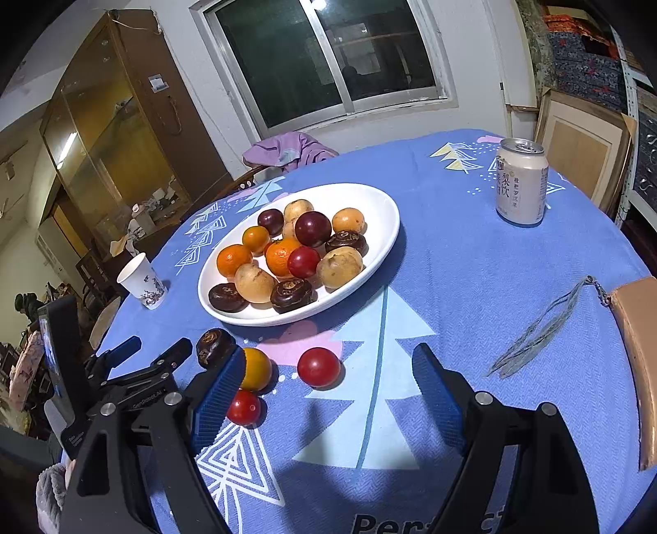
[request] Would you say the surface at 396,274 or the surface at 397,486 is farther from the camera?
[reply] the surface at 396,274
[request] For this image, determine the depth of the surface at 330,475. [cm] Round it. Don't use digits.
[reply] thirteen centimetres
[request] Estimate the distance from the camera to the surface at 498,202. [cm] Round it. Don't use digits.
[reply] twenty-four centimetres
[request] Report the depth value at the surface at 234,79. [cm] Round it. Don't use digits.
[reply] one hundred six centimetres
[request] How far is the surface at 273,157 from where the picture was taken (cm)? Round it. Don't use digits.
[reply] one hundred six centimetres
